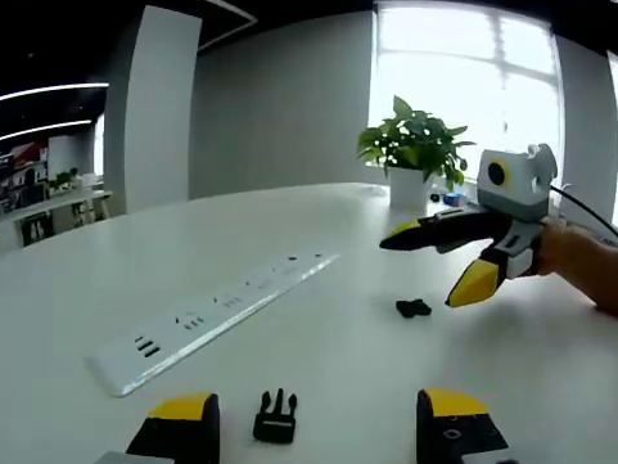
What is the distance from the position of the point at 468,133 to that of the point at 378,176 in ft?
2.96

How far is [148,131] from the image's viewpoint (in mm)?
1971

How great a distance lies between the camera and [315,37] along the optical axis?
2.26 metres

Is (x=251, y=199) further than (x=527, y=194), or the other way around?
(x=251, y=199)

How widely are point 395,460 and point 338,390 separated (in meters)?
0.05

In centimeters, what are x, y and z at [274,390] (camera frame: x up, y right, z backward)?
(-8.5, -1.9, -12.9)

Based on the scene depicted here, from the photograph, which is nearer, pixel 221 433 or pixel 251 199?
pixel 221 433

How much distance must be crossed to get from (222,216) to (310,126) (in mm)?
2211

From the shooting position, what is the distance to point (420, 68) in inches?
77.01

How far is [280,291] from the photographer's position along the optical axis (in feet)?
0.81

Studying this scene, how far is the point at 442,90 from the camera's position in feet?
6.27

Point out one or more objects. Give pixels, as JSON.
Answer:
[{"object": "tabletop", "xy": [44, 332]}]

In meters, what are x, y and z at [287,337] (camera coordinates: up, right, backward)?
(-0.072, -0.015, -0.177)

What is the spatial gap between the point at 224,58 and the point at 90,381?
370.3 cm

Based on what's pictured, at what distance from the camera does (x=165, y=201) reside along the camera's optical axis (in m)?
2.29

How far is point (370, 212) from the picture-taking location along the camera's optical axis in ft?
2.20

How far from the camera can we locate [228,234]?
42.0 centimetres

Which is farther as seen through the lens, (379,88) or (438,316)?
(379,88)
